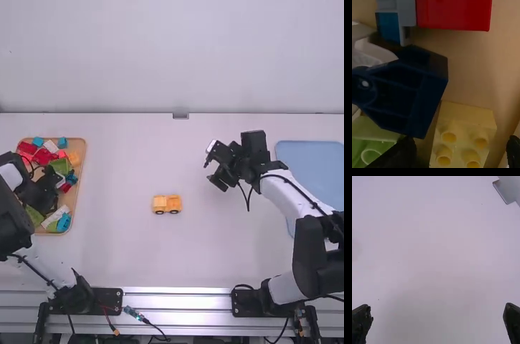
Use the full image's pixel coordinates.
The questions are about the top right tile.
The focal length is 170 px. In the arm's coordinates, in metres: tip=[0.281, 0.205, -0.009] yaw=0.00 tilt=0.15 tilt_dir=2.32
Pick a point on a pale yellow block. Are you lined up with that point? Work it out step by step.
Pale yellow block: at (462, 139)
Spot straight below the gripper: (460, 145)
Error right in the picture ≈ 0.001 m
Error up in the picture ≈ 0.007 m
Picture right, in the arm's axes = (cos(yaw), sin(yaw)) = (cos(0.00), sin(0.00)) = (1.000, 0.000)
Picture up, in the arm's axes = (-sin(yaw), cos(yaw)) = (0.000, 1.000)
Move = error right * picture right + error up * picture up = 0.001 * (1.000, 0.000) + 0.007 * (0.000, 1.000) = (0.001, 0.007) m
Goal = tip + move = (0.281, 0.205) + (0.001, 0.007) = (0.282, 0.212) m
Length of the move = sqrt(0.001^2 + 0.007^2) = 0.007 m
Lined up (within 0.02 m)? 0.007 < 0.02, so yes
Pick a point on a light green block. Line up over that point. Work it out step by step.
Light green block: at (368, 144)
Spot straight below the gripper: (460, 145)
Error right in the picture ≈ -0.048 m
Error up in the picture ≈ 0.007 m
Picture right, in the arm's axes = (cos(yaw), sin(yaw)) = (cos(0.00), sin(0.00)) = (1.000, 0.000)
Picture up, in the arm's axes = (-sin(yaw), cos(yaw)) = (0.000, 1.000)
Move = error right * picture right + error up * picture up = -0.048 * (1.000, 0.000) + 0.007 * (0.000, 1.000) = (-0.048, 0.007) m
Goal = tip + move = (0.281, 0.205) + (-0.048, 0.007) = (0.233, 0.212) m
Length of the move = sqrt((-0.048)^2 + 0.007^2) = 0.049 m
Lined up before moving (within 0.02 m)? 0.049 >= 0.02, so no
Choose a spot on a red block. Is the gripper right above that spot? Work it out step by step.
Red block: at (454, 4)
Spot straight below the gripper: (460, 145)
Error right in the picture ≈ -0.001 m
Error up in the picture ≈ 0.073 m
Picture right, in the arm's axes = (cos(yaw), sin(yaw)) = (cos(0.00), sin(0.00)) = (1.000, 0.000)
Picture up, in the arm's axes = (-sin(yaw), cos(yaw)) = (0.000, 1.000)
Move = error right * picture right + error up * picture up = -0.001 * (1.000, 0.000) + 0.073 * (0.000, 1.000) = (-0.001, 0.073) m
Goal = tip + move = (0.281, 0.205) + (-0.001, 0.073) = (0.280, 0.278) m
Length of the move = sqrt((-0.001)^2 + 0.073^2) = 0.073 m
Lined up (within 0.02 m)? 0.073 >= 0.02, so no
